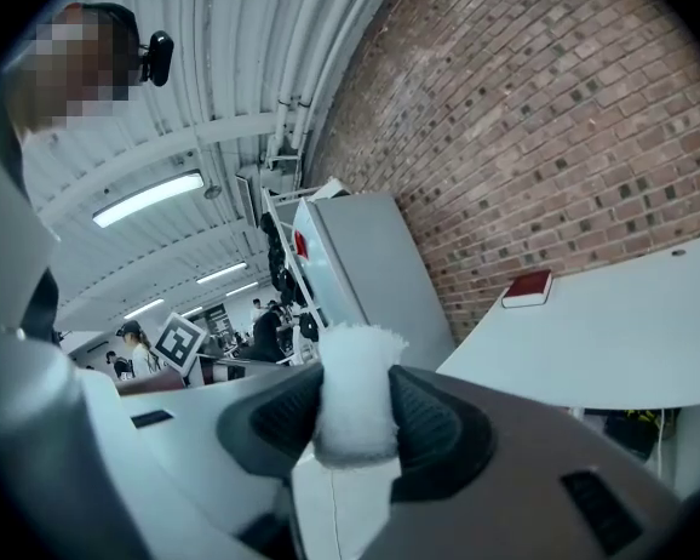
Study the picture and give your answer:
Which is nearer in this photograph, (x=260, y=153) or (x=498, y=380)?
(x=498, y=380)

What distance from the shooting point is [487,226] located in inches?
27.14

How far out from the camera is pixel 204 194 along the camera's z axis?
1.502 metres

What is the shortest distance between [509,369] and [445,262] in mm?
746

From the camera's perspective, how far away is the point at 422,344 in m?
0.918

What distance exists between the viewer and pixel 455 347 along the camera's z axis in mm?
1023

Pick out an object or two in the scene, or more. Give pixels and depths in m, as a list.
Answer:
- dark red book (528,287): 0.498 m

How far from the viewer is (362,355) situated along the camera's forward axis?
9.8 cm

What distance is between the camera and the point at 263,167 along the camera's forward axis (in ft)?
5.892

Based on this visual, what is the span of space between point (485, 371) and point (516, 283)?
1.555ft

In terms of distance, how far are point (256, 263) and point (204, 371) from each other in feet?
13.056

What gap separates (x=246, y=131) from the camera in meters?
1.271

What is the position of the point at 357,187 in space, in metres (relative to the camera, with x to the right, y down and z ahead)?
(0.059, -0.752, 1.381)

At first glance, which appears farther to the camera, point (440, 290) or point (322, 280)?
point (440, 290)

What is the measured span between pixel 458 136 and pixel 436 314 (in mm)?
942

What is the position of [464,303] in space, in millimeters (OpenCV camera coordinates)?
(664, 141, 947)

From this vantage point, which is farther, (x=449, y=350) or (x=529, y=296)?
(x=449, y=350)

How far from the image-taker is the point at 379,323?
0.838 m
